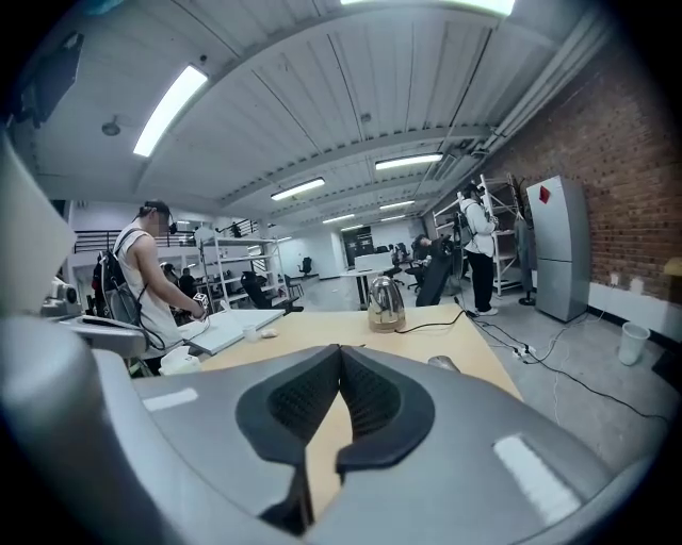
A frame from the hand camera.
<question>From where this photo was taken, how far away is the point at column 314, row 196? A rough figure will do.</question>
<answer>4.3 meters</answer>
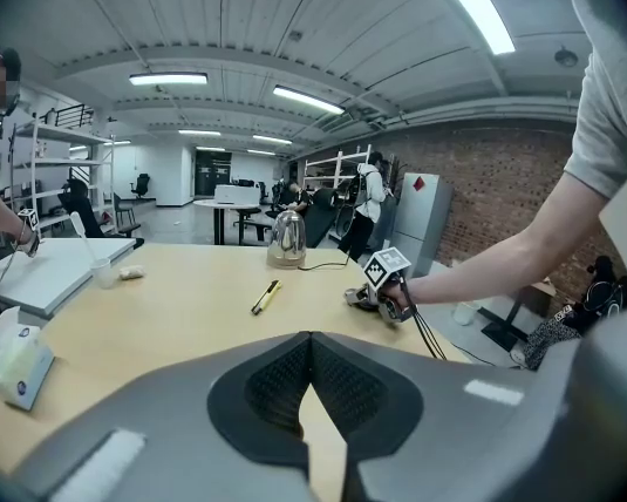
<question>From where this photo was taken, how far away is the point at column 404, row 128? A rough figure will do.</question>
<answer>2.6 meters</answer>
